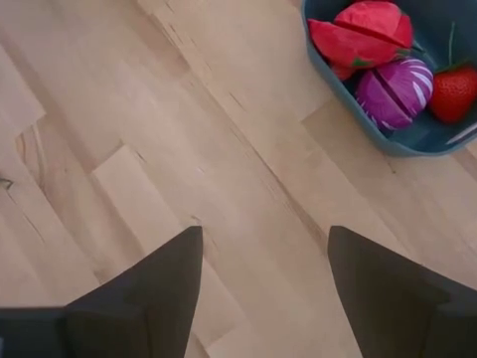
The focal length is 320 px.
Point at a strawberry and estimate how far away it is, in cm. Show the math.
Pixel: (457, 83)
Endpoints: (437, 74), (470, 107)
Apparent span = √((470 − 437)² + (107 − 74)²) = 47 px
Actual span ≈ 3.5 cm
Depth = focal length × actual span ÷ apparent span = 320 × 3.5 ÷ 47 = 23.8 cm
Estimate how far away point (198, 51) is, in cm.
30.3
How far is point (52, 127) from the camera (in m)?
0.312
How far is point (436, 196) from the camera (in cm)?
26.1
